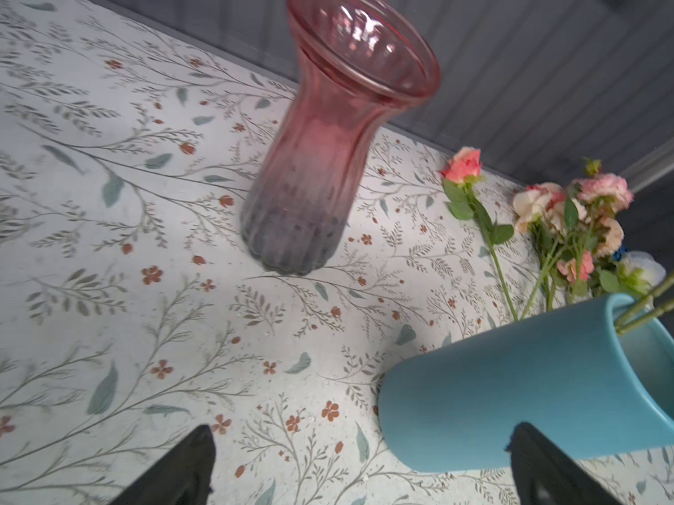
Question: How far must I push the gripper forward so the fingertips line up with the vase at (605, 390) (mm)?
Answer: 38 mm

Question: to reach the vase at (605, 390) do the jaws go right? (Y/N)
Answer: Y

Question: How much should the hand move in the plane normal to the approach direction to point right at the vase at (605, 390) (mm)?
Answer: right: 113 mm, down: 22 mm

